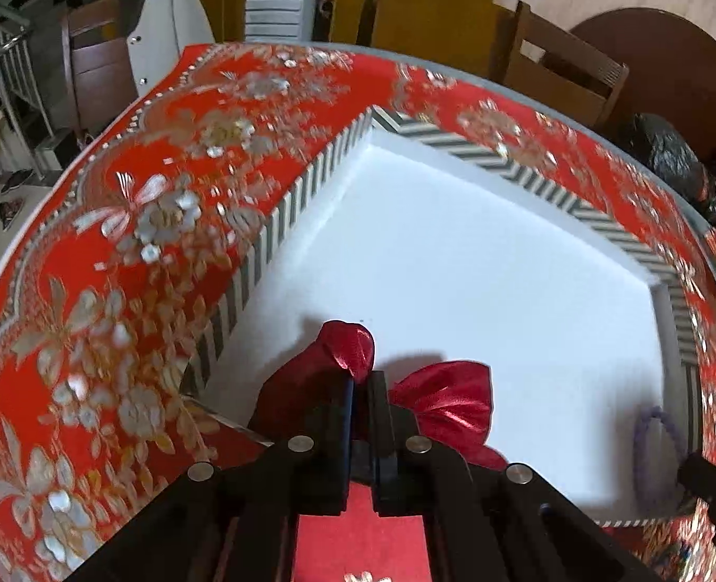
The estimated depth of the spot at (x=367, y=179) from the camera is 21.7 centimetres.
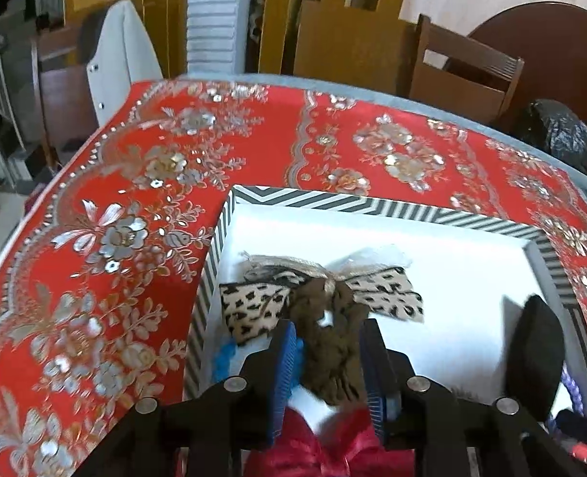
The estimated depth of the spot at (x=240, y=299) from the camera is 19.2 centimetres.
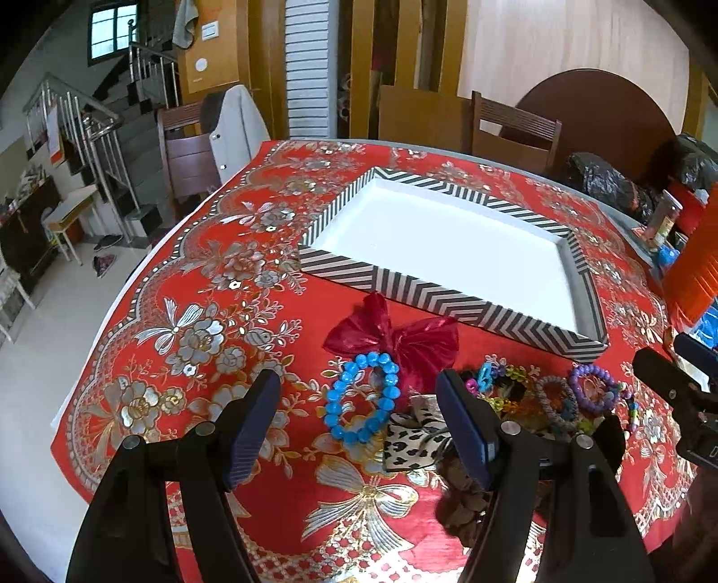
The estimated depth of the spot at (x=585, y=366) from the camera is 20.4 centimetres.
